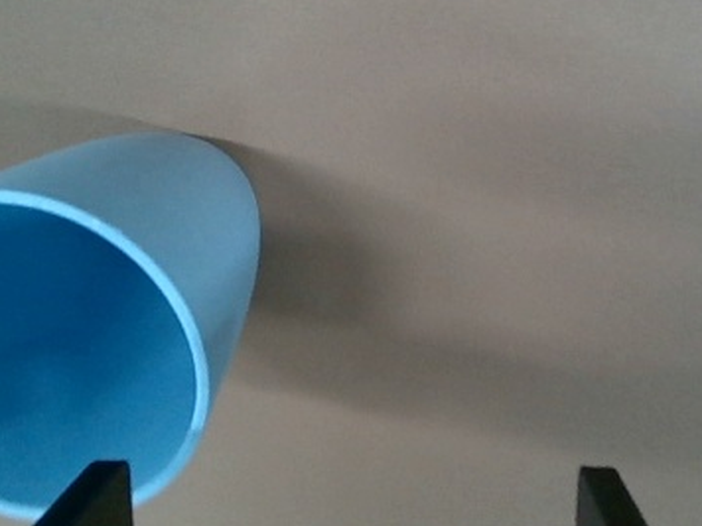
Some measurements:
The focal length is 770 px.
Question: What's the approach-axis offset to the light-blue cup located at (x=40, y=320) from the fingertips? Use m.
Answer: 0.060 m more.

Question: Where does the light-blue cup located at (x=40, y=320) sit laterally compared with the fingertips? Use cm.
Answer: 9.6 cm left, roughly.

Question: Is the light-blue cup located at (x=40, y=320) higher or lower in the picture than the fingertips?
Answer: In the picture, the light-blue cup located at (x=40, y=320) appears higher than the fingertips.

